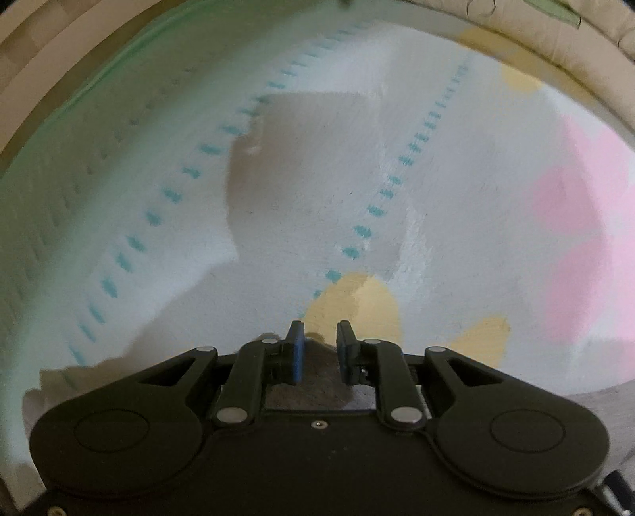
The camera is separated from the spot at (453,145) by 231 mm.
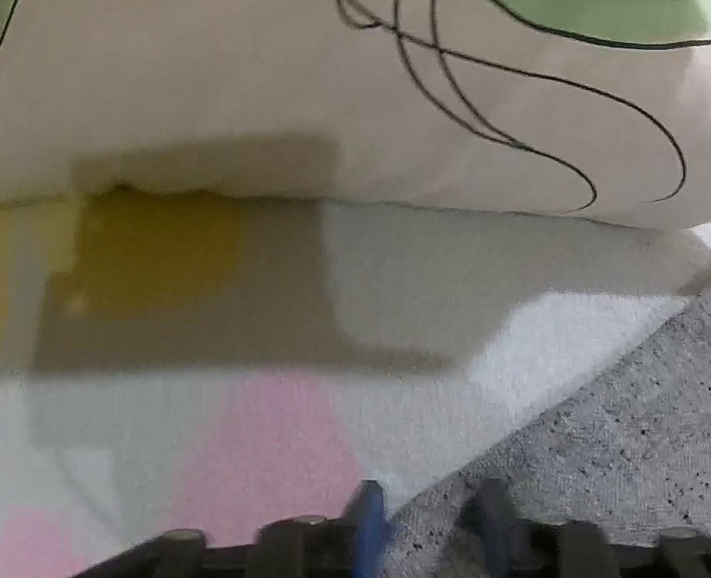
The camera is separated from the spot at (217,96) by 183 mm.
